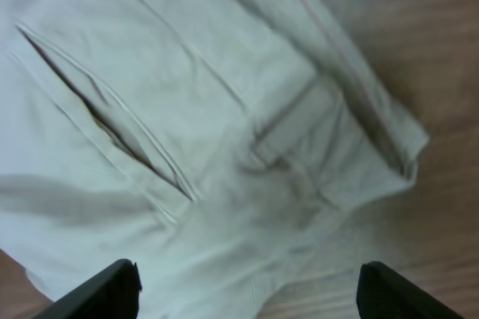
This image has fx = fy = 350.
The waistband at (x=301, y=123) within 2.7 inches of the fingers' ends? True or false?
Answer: False.
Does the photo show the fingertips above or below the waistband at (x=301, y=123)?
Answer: Below.
